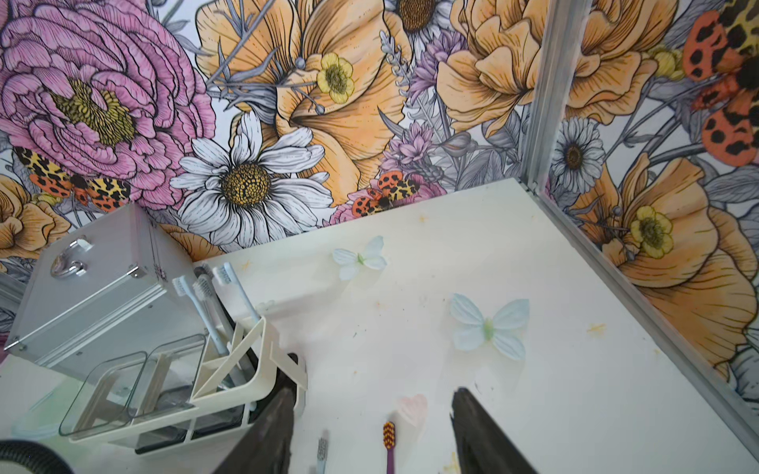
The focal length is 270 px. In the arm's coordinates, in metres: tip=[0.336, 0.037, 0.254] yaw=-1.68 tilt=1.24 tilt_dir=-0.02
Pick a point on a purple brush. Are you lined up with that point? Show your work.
Purple brush: pixel (389, 445)
Going straight down, the gripper lands: below the picture
Offset right in the picture ≈ -0.041 m
Offset up in the picture ≈ 0.027 m
Picture right, in the arm's axes = (cos(yaw), sin(yaw)) = (cos(-1.68), sin(-1.68)) = (-0.109, -0.994)
Picture up, in the arm's axes = (-sin(yaw), cos(yaw)) = (0.994, -0.109)
Move = offset right · picture right + offset up · picture up = -0.041 · (-0.109, -0.994) + 0.027 · (0.994, -0.109) = (0.031, 0.038) m
Goal = tip + move = (0.336, 0.037) + (0.031, 0.038) = (0.367, 0.075) m
Length of the move = √(0.031² + 0.038²) = 0.049 m
Lined up (within 0.02 m)? 0.049 ≥ 0.02, so no
